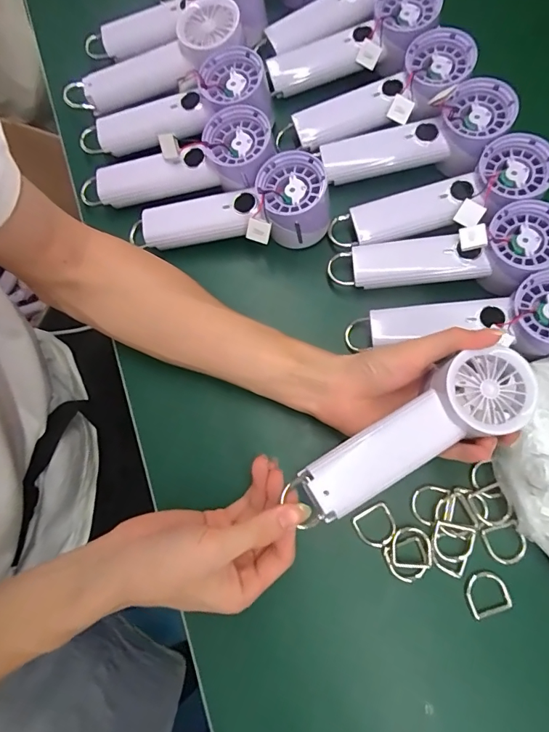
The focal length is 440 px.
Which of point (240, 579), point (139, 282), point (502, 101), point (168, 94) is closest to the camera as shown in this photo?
point (240, 579)

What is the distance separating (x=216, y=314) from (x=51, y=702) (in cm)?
48.8

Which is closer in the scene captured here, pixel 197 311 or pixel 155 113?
pixel 197 311

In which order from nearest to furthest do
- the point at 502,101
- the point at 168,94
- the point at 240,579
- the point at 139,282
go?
the point at 240,579
the point at 139,282
the point at 502,101
the point at 168,94

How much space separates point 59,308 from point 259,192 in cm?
19.8

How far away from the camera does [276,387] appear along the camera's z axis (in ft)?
1.168

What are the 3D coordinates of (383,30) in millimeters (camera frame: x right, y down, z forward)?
(103, -316, 412)

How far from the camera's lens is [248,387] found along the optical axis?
367 millimetres

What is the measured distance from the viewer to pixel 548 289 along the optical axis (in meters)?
0.361

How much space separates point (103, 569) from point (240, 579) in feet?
0.290

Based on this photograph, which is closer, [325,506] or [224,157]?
[325,506]

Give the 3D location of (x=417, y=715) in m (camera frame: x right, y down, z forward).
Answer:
(0.116, 0.284, 0.354)

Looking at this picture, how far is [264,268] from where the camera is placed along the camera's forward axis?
0.443m

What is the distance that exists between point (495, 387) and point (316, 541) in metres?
0.239

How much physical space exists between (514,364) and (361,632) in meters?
0.274

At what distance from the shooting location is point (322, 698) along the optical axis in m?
0.371

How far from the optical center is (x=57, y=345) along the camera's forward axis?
511 mm

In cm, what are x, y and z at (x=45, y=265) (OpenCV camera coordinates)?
(-17.4, -7.6, 33.1)

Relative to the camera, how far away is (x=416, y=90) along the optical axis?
402mm

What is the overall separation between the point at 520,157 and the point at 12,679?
75.2cm

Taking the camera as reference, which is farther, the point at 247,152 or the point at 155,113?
the point at 155,113

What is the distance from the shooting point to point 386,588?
40.8 cm

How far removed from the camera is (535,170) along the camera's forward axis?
380 millimetres
